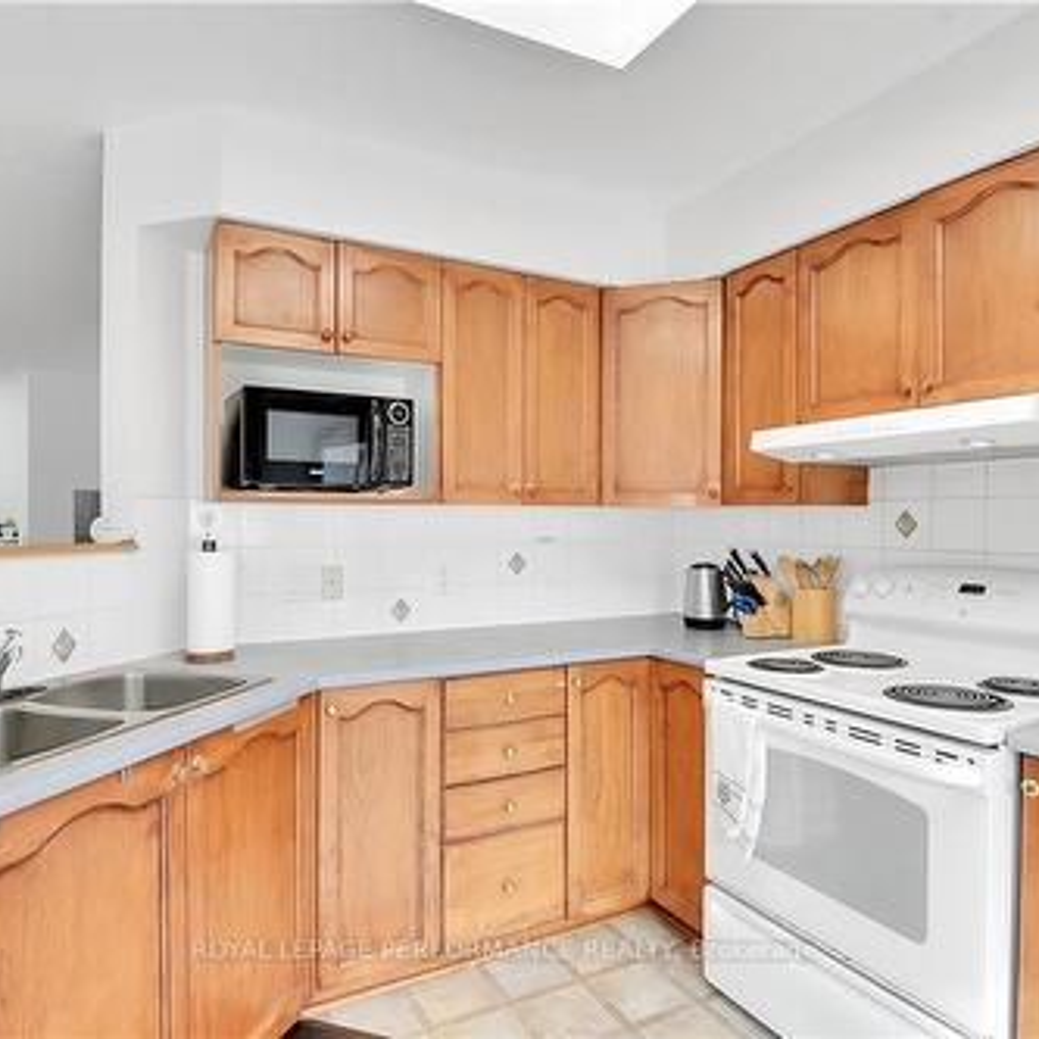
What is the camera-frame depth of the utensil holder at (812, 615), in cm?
249.0
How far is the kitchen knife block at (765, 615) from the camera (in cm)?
252.9
